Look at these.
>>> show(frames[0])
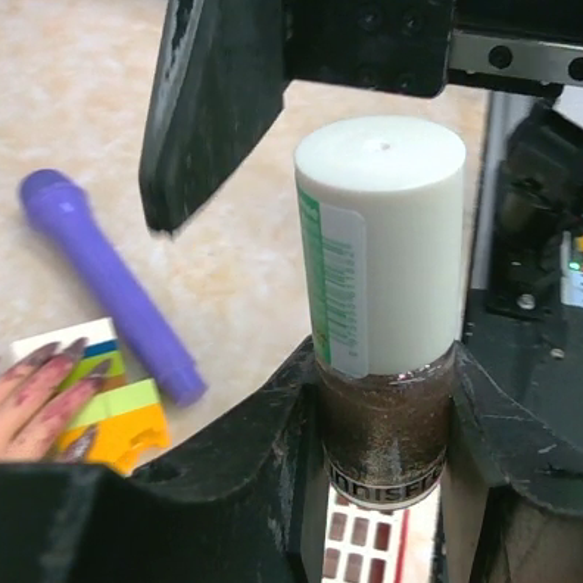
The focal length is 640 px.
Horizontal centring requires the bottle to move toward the left.
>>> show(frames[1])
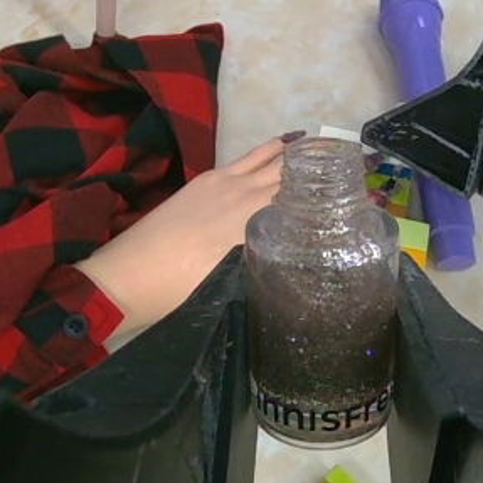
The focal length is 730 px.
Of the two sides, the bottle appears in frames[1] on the right.
